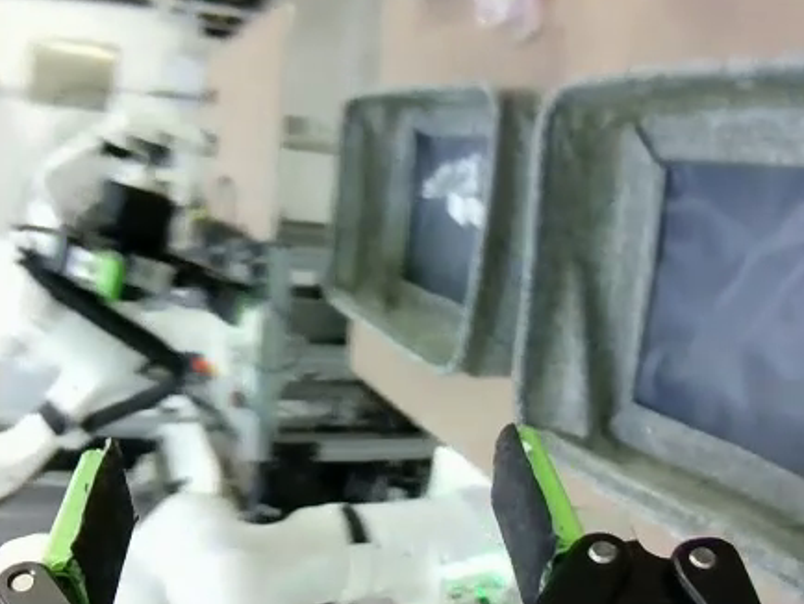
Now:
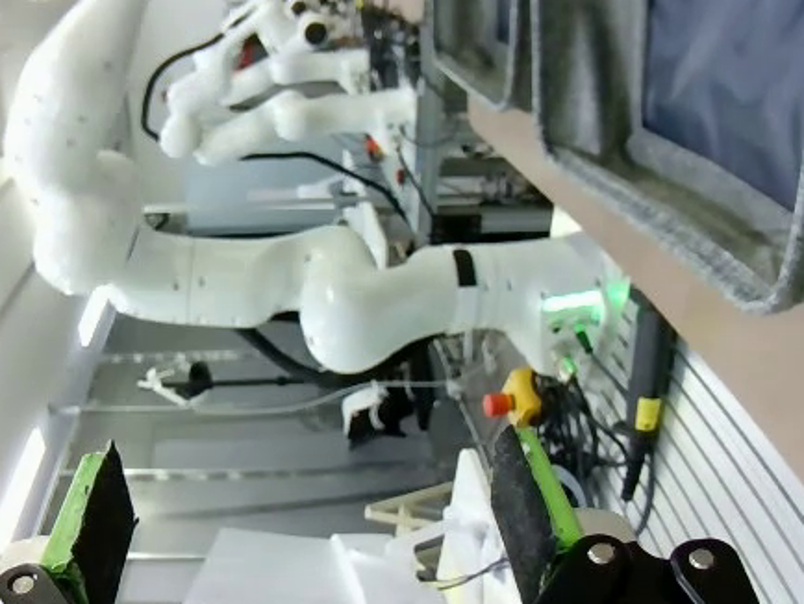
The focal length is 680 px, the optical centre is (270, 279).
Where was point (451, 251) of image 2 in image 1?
[338, 510]
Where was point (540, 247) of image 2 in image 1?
[435, 507]
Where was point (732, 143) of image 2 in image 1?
[772, 426]
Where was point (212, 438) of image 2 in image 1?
out of view
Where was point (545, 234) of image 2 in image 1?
[383, 461]
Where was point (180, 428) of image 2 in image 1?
out of view
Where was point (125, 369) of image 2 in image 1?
out of view
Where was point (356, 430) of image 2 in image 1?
out of view
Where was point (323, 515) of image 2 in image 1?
out of view
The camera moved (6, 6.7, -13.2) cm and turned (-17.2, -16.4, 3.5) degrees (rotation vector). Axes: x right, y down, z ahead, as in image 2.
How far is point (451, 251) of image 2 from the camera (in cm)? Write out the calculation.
Match in image 1: (338, 510)
Lens distortion: too large to triangulate
Depth ≈ 84.3 cm
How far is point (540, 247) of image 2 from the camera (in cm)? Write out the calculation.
Match in image 1: (435, 507)
Lens distortion: too large to triangulate
Depth ≈ 84.6 cm
